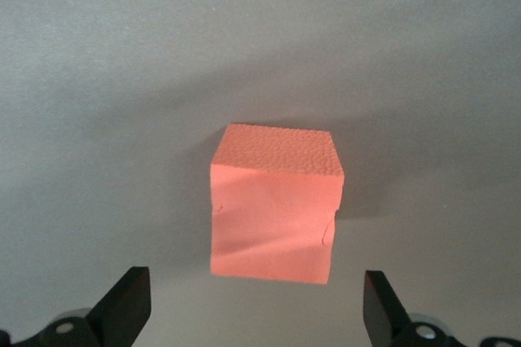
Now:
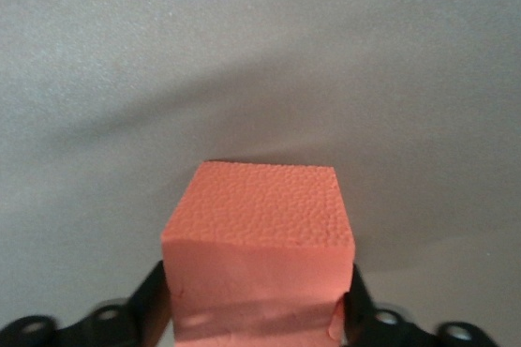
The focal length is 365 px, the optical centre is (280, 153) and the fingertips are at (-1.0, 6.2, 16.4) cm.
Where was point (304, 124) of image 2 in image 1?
[308, 97]
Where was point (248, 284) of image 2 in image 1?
[268, 201]
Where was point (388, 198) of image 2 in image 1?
[369, 158]
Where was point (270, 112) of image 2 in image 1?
[283, 87]
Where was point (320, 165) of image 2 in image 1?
[319, 129]
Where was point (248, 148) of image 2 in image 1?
[265, 115]
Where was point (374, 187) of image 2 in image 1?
[359, 148]
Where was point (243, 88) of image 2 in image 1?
[262, 71]
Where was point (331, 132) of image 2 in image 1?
[328, 105]
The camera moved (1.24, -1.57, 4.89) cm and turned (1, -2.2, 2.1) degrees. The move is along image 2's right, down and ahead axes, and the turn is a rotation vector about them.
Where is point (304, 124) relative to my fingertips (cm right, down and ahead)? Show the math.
Same point in image 1: (308, 97)
Lens distortion: small
With the camera's turn undone = (308, 97) rotated by (-1, 2.2, -2.1) degrees = (320, 102)
Shift in y = 102 - 124 = -22 px
Pixels from centre = 102 - 153 = -51 px
Depth = (focal length * move down - pixels from centre * move ahead) / shift = (365 * (-1.57) - (-51) * 4.89) / (-22) = (-573.05 - (-249.39)) / (-22) = -323.66 / (-22) = 14.7 cm
Right of the camera = (x - centre x) * depth / focal length = (304 - 280) * 14.7 / 365 = 1.0 cm
Down from the camera = (y - centre y) * depth / focal length = (124 - 153) * 14.7 / 365 = -1.2 cm
From the fingertips = (right, down, depth) - fingertips = (1.0, -1.2, 14.7) - (-1.0, 6.2, 16.4) = (2.0, -7.4, -1.7) cm
Between the fingers? no
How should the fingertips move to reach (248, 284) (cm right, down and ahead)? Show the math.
Same point in image 1: (268, 201)
Lens distortion: small
With the camera's turn undone = (268, 201) rotated by (-1, 2.2, -2.1) degrees = (284, 208)
Shift in y = 208 - 284 = -76 px
Pixels from centre = 208 - 153 = 55 px
Depth = (focal length * move down - pixels from centre * move ahead) / shift = (365 * (-1.57) - 55 * 4.89) / (-76) = (-573.05 - 268.95) / (-76) = -842 / (-76) = 11.1 cm
Right of the camera = (x - centre x) * depth / focal length = (248 - 280) * 11.1 / 365 = -1.0 cm
Down from the camera = (y - centre y) * depth / focal length = (284 - 153) * 11.1 / 365 = 4.0 cm
From the fingertips = (right, down, depth) - fingertips = (-1.0, 4.0, 11.1) - (-1.0, 6.2, 16.4) = (0.0, -2.2, -5.3) cm
Between the fingers? no
